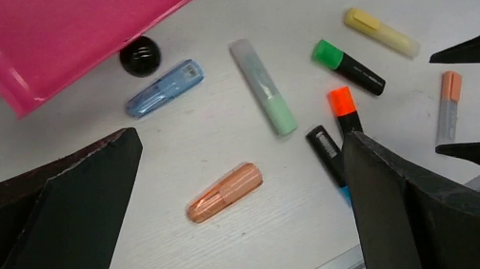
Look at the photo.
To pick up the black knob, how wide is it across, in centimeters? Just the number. 2.8
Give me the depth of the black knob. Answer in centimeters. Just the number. 26.9
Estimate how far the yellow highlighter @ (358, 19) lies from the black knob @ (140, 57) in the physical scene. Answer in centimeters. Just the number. 31.1
